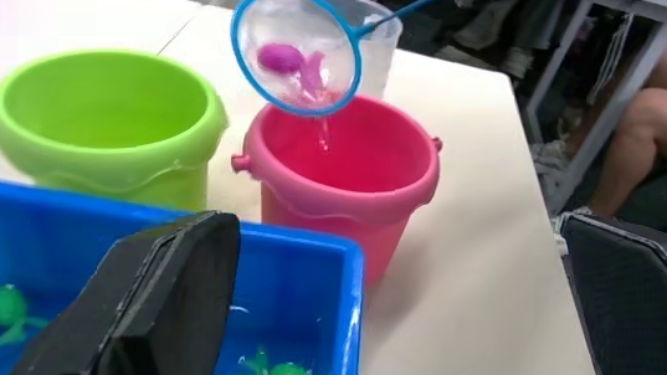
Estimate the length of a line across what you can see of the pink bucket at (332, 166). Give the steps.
Real span ≈ 10.5 cm
Edge pixels: (254, 118), (410, 214)
Span in pixels = √((410 − 254)² + (214 − 118)²) = 183 px
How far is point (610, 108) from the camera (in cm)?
132.5
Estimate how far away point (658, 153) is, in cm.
116.9
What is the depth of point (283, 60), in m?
0.270
